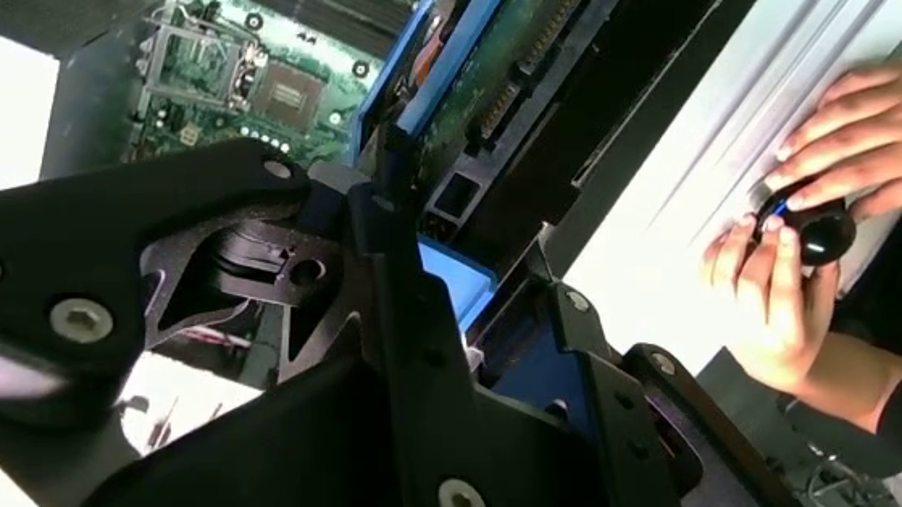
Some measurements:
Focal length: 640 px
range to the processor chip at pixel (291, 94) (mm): 434
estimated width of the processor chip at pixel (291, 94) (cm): 4.0
